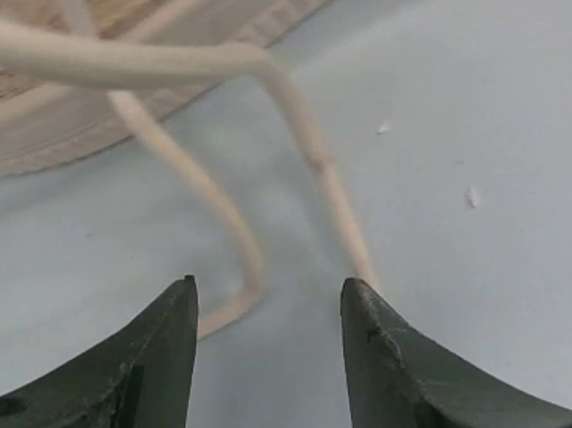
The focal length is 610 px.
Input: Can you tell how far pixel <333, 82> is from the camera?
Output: 0.158 m.
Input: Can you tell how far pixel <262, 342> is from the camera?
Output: 0.173 m.
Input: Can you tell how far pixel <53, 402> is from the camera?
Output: 0.078 m.
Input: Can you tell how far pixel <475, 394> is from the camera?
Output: 0.082 m.
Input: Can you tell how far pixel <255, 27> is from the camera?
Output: 0.141 m.
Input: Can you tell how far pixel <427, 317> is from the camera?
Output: 0.162 m.
